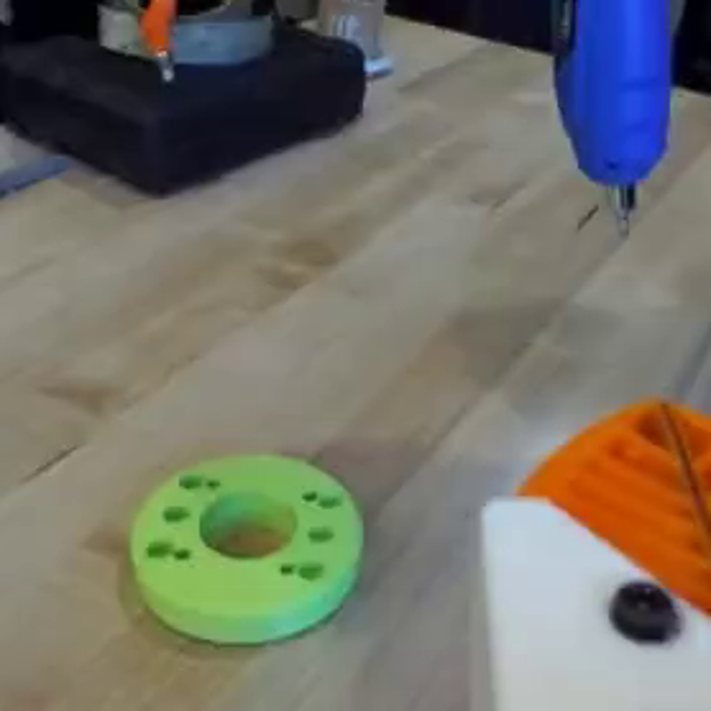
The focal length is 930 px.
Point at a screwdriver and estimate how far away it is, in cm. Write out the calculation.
Location: (612, 42)
Endpoints: (555, 71), (668, 68)
Span in the image = √((668 - 555)² + (71 - 68)²) = 113 px
Physical span ≈ 4.2 cm
Depth = focal length × physical span / span in the image = 930 × 4.2 / 113 = 34.6 cm
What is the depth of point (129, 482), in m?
0.409
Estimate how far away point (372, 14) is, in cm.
84.1
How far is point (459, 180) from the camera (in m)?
0.702
